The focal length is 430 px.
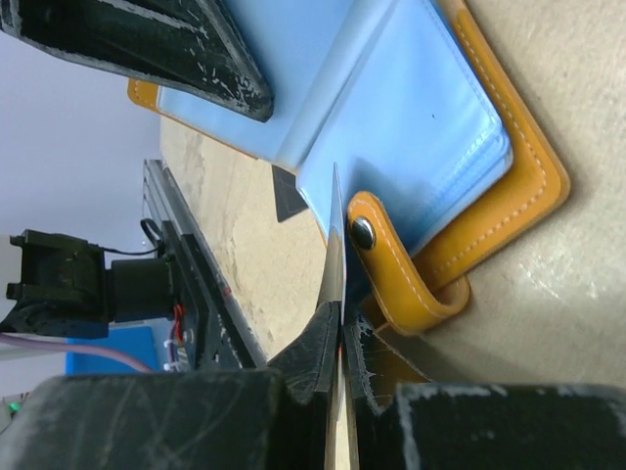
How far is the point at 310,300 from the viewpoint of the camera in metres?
0.21

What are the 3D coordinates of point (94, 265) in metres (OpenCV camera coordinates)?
(-0.200, 0.028, 0.405)

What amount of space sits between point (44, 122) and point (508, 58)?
64.5 centimetres

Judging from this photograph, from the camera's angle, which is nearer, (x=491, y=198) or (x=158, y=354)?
(x=491, y=198)

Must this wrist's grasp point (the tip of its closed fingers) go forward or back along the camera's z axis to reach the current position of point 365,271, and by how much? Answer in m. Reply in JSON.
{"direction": "back", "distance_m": 0.026}

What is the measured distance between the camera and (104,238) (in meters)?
0.70

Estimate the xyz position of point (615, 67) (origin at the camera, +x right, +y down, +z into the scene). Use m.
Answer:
(0.061, -0.034, 0.080)

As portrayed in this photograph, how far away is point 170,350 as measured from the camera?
50.9 cm

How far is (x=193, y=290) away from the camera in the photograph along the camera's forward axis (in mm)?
390

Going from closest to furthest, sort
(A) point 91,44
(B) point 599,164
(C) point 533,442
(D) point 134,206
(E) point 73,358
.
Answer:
(C) point 533,442 < (B) point 599,164 < (A) point 91,44 < (E) point 73,358 < (D) point 134,206

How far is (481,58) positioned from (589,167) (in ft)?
0.12

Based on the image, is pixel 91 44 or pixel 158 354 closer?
pixel 91 44

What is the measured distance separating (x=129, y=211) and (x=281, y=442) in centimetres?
71.9

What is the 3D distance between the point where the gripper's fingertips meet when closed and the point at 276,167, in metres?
0.12

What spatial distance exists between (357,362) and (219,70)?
0.11 metres

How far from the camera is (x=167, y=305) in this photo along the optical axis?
0.43 meters

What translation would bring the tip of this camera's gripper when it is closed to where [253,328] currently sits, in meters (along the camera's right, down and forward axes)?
(-0.049, 0.034, 0.137)

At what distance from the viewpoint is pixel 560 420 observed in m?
0.03

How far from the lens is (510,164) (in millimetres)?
91

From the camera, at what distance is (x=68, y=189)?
64.3 cm

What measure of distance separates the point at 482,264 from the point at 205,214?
0.31 metres

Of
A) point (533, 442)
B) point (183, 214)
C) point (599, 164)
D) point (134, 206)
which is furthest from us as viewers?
point (134, 206)

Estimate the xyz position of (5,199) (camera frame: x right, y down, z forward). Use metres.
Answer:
(-0.420, -0.049, 0.615)

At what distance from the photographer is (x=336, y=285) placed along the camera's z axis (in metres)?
0.13

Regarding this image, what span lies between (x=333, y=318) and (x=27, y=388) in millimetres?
1076

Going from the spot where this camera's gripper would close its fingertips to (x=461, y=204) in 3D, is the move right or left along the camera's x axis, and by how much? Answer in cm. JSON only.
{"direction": "right", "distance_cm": 2.6}

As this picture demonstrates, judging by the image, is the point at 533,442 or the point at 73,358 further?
the point at 73,358
